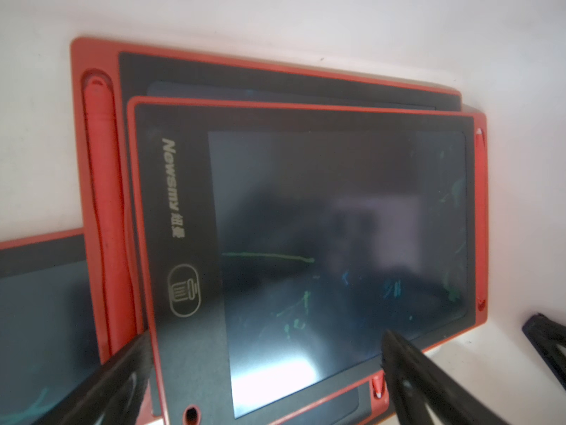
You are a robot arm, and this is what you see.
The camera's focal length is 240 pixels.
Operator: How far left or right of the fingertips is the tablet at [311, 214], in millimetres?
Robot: right: 23 millimetres
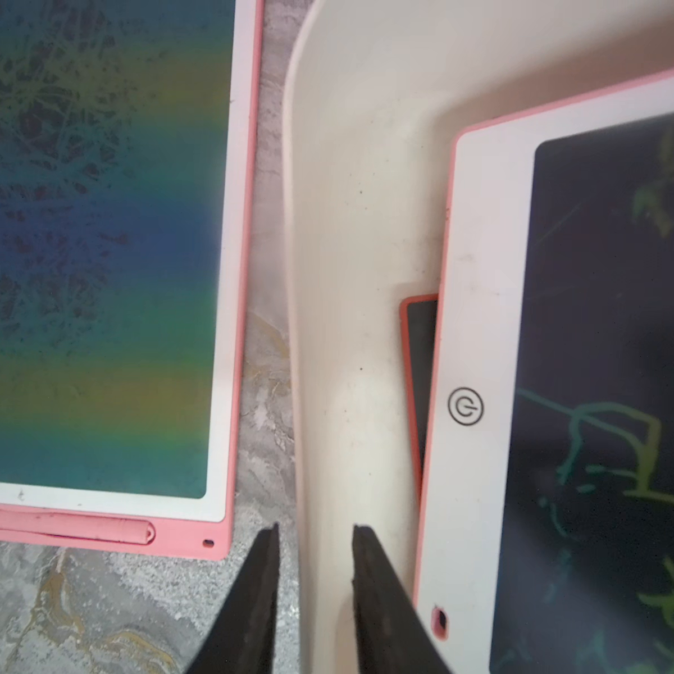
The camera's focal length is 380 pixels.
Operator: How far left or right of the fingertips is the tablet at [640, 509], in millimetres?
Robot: right: 83 millimetres
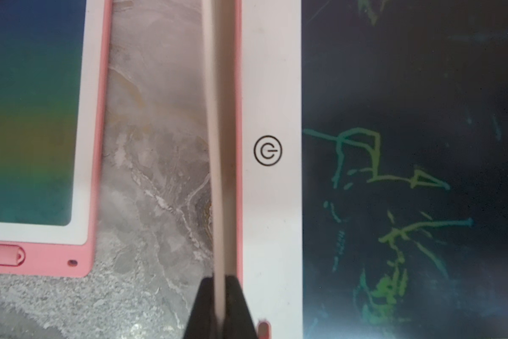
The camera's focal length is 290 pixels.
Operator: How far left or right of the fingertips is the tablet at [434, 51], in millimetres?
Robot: right: 99 millimetres
